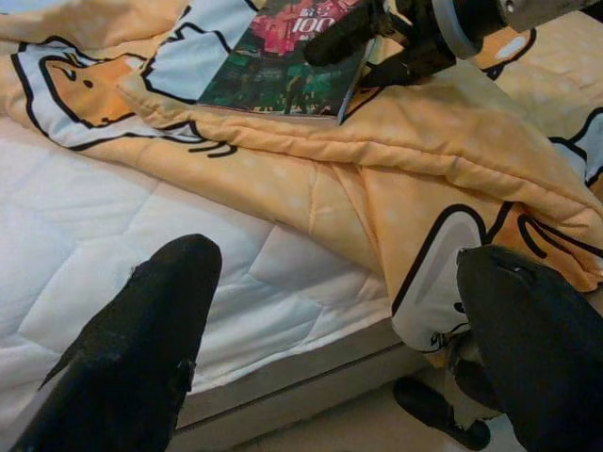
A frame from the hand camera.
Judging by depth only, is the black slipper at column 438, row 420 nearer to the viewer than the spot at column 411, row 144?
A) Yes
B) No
B) No
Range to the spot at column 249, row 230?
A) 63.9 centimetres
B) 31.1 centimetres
B) 31.1 centimetres
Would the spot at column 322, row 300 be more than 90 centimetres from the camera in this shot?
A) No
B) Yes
A) No
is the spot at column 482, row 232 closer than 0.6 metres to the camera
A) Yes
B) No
A) Yes
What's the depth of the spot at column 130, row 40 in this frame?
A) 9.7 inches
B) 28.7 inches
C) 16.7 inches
C) 16.7 inches
